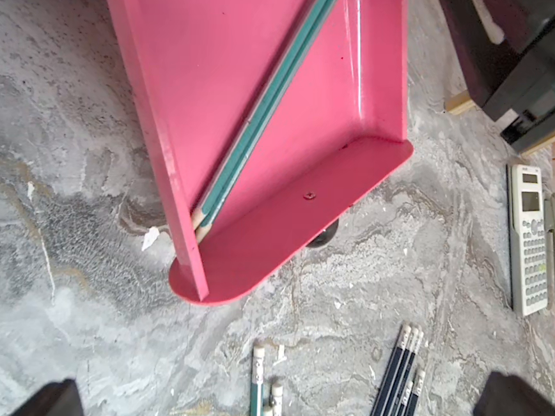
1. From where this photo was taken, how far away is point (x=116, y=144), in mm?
218 millimetres
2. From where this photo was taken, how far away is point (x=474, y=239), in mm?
465 millimetres
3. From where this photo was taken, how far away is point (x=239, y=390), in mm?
272 millimetres
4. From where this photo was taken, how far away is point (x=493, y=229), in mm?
493 millimetres
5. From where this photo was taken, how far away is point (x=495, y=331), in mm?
495 millimetres
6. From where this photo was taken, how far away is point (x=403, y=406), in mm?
376 millimetres
